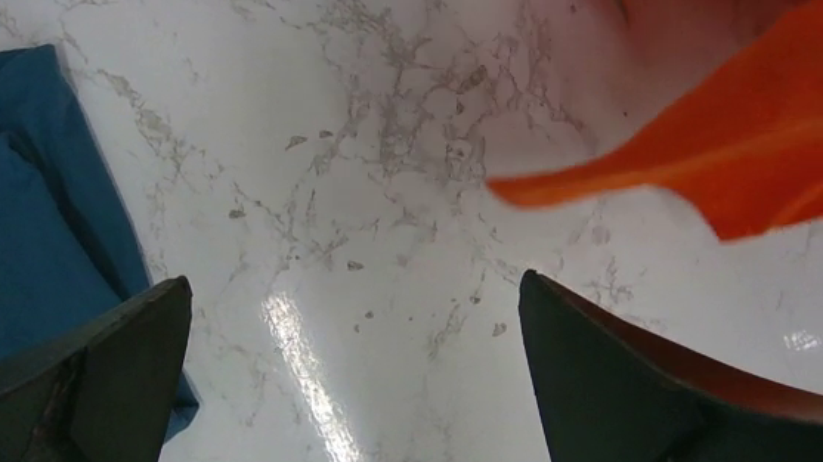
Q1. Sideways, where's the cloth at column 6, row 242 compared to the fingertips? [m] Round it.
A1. Left: 0.21 metres.

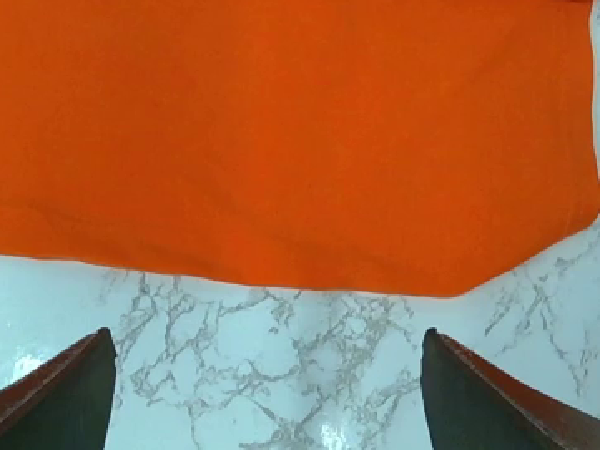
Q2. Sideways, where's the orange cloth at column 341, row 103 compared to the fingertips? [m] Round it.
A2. Right: 0.04 metres.

